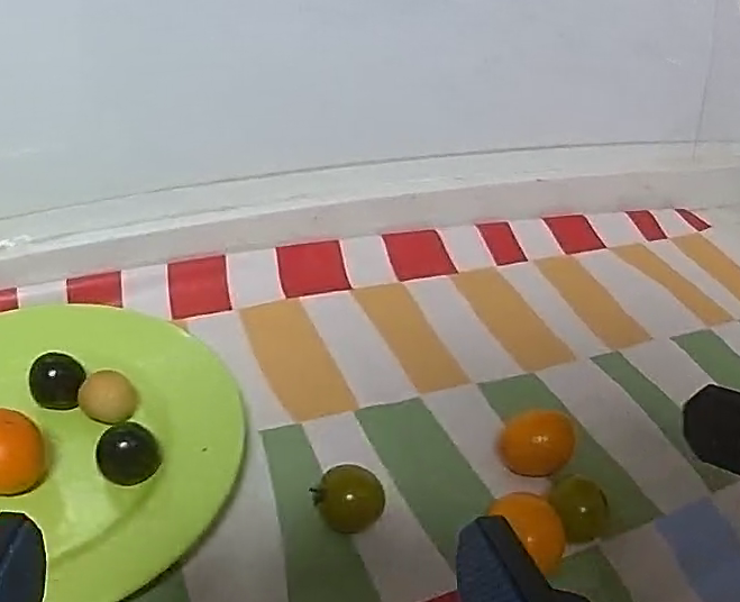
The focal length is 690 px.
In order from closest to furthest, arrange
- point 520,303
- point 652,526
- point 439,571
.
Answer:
point 439,571
point 652,526
point 520,303

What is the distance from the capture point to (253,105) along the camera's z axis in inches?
16.09

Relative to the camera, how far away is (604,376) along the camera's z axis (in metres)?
0.376

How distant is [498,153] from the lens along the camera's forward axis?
1.636 ft

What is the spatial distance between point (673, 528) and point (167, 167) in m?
0.344

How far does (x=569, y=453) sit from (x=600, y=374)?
0.291 ft

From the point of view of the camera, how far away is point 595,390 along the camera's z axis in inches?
14.38

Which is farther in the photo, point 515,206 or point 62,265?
point 515,206

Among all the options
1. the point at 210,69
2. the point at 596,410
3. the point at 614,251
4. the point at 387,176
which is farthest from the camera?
the point at 614,251

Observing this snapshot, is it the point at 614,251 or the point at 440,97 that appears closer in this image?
the point at 440,97

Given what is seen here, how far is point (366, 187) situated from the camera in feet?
1.526

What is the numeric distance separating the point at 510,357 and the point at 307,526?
0.539 ft

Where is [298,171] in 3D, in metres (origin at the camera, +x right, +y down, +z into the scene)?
(-0.045, -0.085, 0.443)

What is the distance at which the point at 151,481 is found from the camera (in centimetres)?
27.9

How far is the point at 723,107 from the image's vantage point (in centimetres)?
57.2

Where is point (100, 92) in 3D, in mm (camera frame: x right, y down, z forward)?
(-152, -124, 366)

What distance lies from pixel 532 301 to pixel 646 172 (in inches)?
7.92

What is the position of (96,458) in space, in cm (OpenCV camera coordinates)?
(-11.6, 6.8, 27.3)

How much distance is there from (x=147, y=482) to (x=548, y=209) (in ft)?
1.200

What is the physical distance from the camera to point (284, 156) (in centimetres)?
43.5

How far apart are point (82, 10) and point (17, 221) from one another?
0.447 ft

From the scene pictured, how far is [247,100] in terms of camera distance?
406 mm

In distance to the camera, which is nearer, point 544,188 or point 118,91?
point 118,91
